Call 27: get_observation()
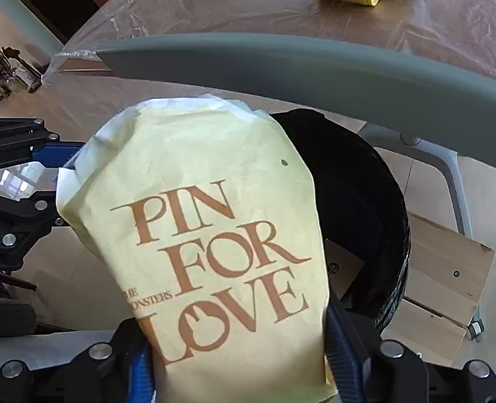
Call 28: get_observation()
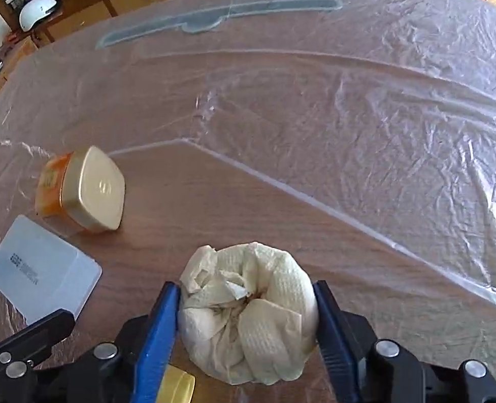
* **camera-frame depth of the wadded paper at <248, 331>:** 95 millimeters
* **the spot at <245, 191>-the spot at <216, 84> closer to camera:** The spot at <245, 191>
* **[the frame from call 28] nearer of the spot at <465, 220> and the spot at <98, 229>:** The spot at <465, 220>
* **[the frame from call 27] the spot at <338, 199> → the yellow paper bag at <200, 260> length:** 223 millimeters
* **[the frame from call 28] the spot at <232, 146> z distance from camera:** 185 millimeters
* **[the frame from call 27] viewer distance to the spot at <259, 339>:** 90 millimeters
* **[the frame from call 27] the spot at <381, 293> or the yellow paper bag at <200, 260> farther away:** The spot at <381, 293>
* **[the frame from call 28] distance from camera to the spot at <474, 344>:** 107 millimeters
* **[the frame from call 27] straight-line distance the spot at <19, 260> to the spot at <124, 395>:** 103 millimeters
